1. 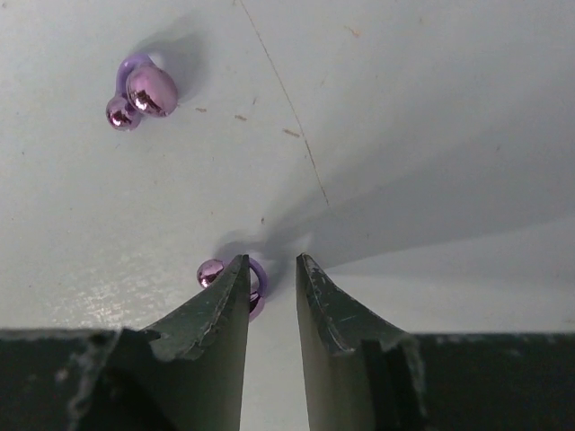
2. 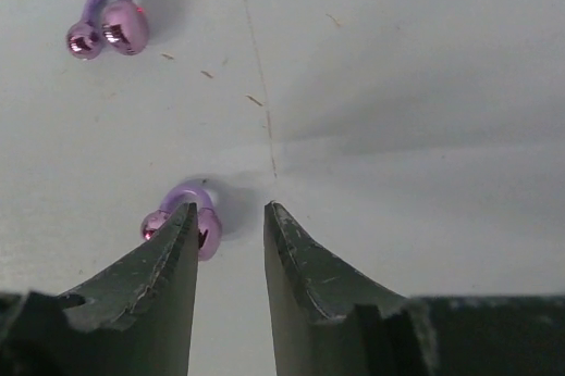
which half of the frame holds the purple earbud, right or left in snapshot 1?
left
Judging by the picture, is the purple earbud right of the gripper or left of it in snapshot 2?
left
